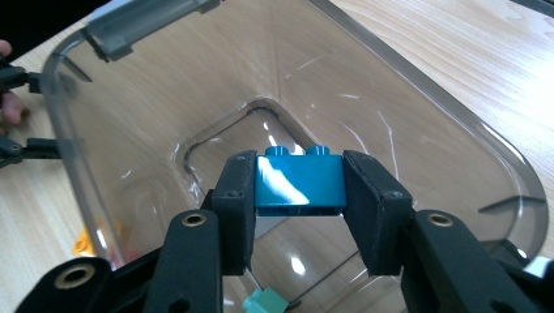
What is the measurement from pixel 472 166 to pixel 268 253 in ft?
0.518

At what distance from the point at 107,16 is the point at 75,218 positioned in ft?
0.606

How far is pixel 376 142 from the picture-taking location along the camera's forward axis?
257mm

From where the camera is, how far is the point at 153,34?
203 mm

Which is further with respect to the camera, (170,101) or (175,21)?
(170,101)

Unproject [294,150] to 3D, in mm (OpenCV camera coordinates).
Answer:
(18, -6, 267)

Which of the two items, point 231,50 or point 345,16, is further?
point 231,50

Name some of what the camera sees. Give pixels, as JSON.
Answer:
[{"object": "blue brick", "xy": [299, 184]}]

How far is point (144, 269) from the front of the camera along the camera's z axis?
0.210 ft

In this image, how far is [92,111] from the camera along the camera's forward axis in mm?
182

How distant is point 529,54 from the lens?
0.290m

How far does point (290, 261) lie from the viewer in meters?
0.227

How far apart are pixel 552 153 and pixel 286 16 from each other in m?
0.254

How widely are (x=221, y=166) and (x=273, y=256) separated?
96mm

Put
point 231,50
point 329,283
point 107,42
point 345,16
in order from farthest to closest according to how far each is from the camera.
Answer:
1. point 231,50
2. point 329,283
3. point 107,42
4. point 345,16

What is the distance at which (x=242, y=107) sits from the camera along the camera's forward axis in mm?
294

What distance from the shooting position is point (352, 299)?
211 mm

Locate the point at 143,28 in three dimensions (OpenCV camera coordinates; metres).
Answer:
(-0.093, -0.090, 0.197)
